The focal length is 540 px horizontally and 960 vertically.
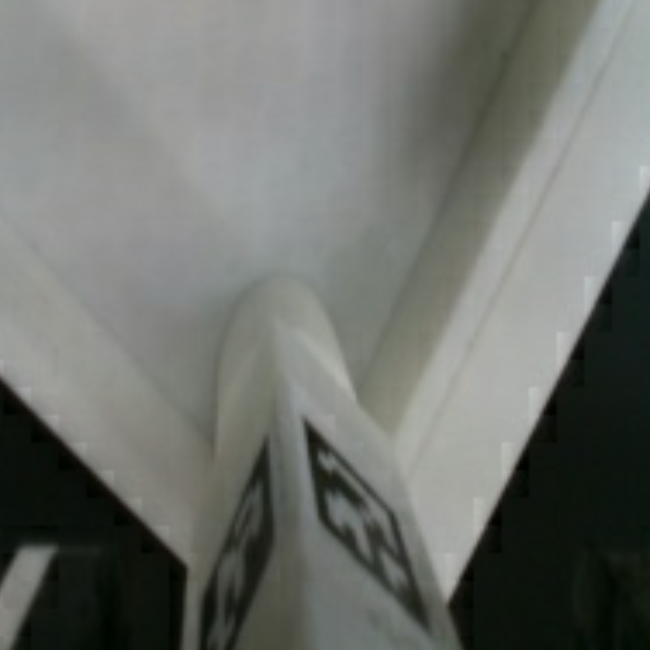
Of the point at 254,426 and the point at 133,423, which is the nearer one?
the point at 254,426

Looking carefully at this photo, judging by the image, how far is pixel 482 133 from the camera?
13.9 centimetres

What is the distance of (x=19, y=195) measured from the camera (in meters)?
0.127

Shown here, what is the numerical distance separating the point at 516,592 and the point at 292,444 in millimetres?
118

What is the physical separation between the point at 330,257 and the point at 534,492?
3.03 inches

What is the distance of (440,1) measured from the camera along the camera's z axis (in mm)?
136

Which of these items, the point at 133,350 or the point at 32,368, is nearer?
the point at 32,368

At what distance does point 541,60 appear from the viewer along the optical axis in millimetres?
126

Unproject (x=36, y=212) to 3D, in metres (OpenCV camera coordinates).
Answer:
(-0.069, -0.015, 0.129)

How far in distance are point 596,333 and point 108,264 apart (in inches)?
5.34

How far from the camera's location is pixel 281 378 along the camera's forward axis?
9.6 cm

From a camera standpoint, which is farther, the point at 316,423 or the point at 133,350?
the point at 133,350

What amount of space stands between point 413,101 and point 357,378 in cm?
4.4

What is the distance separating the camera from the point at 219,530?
0.096 m

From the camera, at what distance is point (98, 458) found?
11.4 cm

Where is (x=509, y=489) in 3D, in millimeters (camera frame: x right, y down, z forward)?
(55, 28, 166)

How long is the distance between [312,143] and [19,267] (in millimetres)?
70

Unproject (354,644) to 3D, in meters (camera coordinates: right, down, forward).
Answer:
(0.003, 0.020, 0.062)

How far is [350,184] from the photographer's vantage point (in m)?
0.140

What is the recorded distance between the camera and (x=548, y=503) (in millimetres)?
169

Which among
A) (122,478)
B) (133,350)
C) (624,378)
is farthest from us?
(624,378)

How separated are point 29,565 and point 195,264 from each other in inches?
2.65

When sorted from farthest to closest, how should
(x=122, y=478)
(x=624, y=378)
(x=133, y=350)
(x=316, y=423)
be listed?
1. (x=624, y=378)
2. (x=133, y=350)
3. (x=122, y=478)
4. (x=316, y=423)
